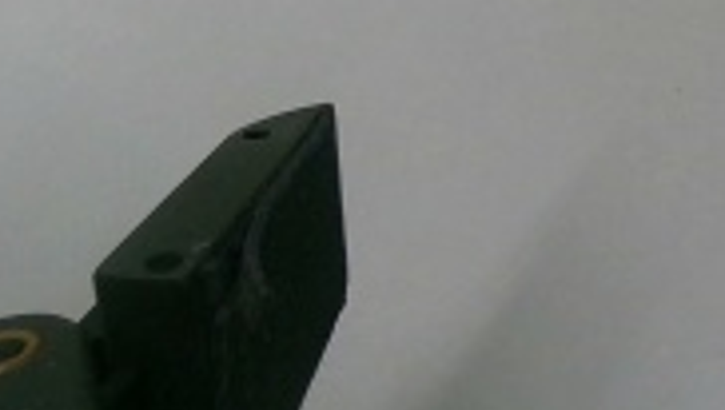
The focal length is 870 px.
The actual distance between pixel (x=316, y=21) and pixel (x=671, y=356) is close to 103 millimetres.
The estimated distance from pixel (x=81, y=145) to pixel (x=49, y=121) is 9 millimetres.
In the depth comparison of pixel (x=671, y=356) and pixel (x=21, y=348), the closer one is pixel (x=21, y=348).
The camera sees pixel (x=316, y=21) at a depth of 193 millimetres.
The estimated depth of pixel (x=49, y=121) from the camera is 182 millimetres.
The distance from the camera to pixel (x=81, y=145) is 178 millimetres.
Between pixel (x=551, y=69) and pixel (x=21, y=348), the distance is 133 millimetres.
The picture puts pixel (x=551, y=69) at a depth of 185 millimetres.
